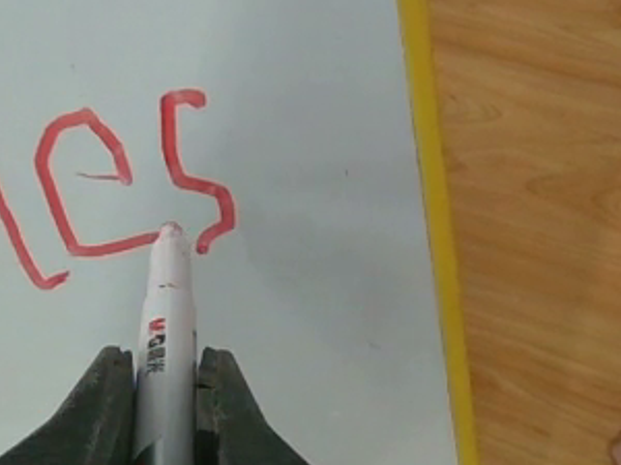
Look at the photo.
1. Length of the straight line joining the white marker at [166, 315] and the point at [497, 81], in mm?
261 millimeters.
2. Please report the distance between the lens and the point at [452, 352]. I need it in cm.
23.6 centimeters.
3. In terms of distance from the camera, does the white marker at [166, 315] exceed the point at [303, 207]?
No.
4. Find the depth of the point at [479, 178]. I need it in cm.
36.6 centimeters.
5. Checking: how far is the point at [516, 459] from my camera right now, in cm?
33.1 centimeters.
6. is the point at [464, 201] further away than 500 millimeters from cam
No.
